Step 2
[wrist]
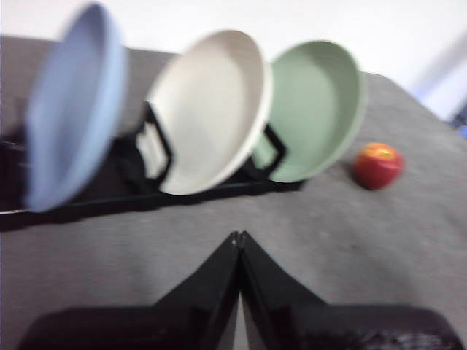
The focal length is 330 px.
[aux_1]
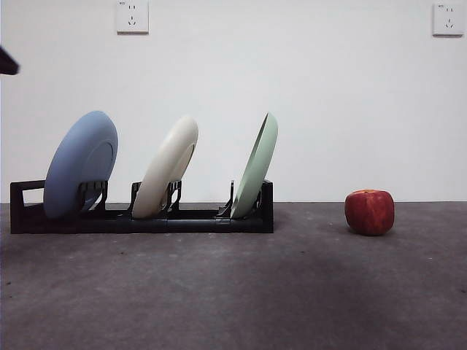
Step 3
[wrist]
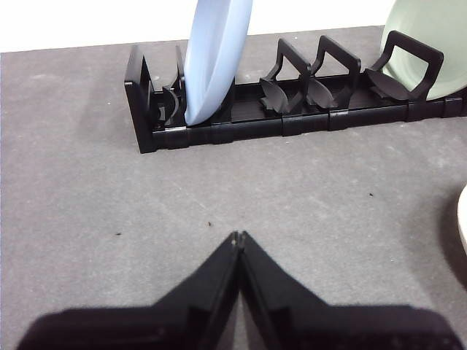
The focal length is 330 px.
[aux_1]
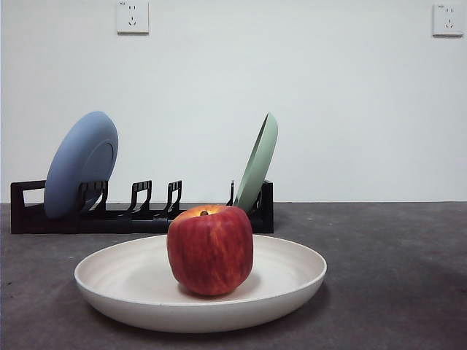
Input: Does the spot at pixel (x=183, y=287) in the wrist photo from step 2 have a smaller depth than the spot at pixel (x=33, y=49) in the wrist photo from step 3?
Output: yes
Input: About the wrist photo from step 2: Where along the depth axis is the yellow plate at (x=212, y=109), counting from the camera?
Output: 0.402 m
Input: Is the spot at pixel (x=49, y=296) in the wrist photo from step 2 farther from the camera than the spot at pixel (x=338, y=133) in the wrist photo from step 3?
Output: no
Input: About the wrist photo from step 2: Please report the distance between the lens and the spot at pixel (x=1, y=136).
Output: 0.373 m
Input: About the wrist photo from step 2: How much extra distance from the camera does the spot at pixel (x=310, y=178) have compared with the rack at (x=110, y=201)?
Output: 0.178 m
